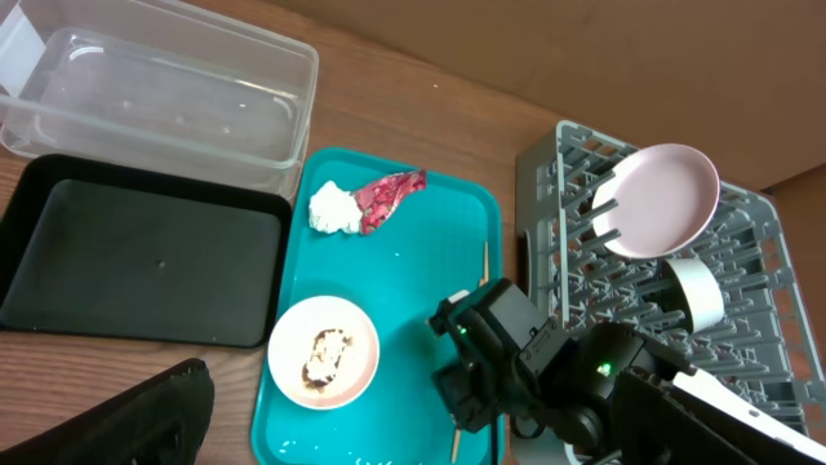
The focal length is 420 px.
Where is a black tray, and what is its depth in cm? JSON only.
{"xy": [142, 251], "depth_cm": 46.8}
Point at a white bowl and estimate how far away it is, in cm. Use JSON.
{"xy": [325, 311], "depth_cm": 48.8}
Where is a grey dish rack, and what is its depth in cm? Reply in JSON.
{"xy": [589, 284], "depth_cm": 65.9}
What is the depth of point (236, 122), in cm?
56.3
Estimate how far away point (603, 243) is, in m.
0.620
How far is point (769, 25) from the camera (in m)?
0.605
